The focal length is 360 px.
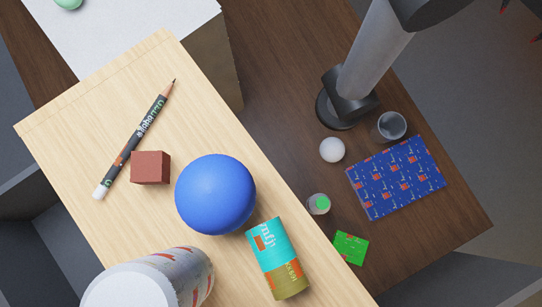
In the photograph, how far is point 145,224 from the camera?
327mm

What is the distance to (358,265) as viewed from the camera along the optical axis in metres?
0.900

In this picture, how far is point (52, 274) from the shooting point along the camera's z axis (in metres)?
0.444

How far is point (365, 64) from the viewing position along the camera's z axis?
2.070ft

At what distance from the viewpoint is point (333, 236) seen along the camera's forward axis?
0.929 meters

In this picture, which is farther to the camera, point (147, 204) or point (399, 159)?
point (399, 159)

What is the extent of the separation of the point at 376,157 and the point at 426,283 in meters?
0.491

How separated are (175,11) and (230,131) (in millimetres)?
283

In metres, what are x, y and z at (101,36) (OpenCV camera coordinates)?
(-0.244, -0.168, 0.523)

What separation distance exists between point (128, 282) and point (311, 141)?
819 mm

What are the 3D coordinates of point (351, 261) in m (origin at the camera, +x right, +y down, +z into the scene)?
(0.201, 0.268, 0.902)

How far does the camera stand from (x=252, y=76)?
1.015m

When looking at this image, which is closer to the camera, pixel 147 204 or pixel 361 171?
pixel 147 204

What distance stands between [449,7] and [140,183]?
40.0 centimetres

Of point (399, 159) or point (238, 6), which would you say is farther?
point (238, 6)

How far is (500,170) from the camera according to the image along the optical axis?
1.905m

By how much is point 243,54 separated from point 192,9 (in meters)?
0.501

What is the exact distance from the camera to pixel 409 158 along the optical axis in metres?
0.948

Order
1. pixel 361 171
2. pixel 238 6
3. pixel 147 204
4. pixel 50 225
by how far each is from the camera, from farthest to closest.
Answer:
pixel 238 6, pixel 361 171, pixel 50 225, pixel 147 204

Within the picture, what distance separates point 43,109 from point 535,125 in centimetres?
229.4

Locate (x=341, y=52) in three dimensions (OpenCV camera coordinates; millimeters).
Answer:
(200, -285, 1027)

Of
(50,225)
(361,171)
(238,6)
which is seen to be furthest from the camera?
(238,6)

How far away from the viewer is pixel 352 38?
1.035 m
